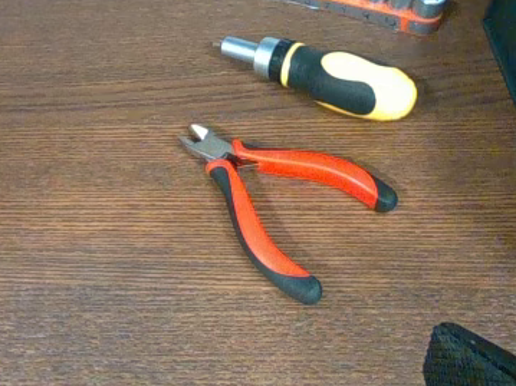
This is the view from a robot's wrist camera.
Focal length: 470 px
How far the fingers are from the screwdriver at pixel column 367, row 91?
A. 0.020 metres
B. 0.040 metres
C. 0.083 metres
D. 0.170 metres
D

Please report the distance between the fingertips and the pliers at pixel column 312, row 165.
A. 0.144 metres
B. 0.073 metres
C. 0.037 metres
D. 0.019 metres
A

